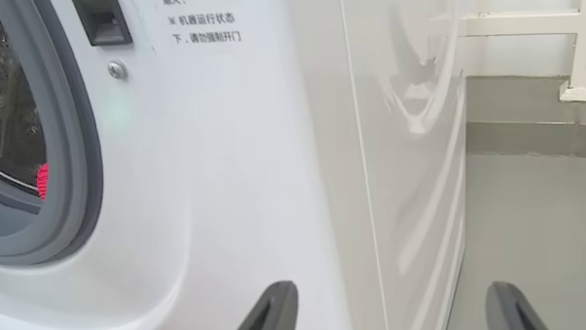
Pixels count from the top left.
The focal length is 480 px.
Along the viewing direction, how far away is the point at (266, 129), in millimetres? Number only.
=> 201
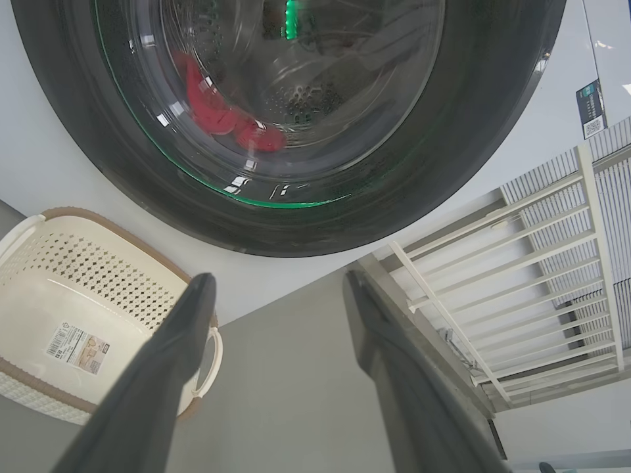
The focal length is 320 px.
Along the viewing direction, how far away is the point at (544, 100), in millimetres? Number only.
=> 363
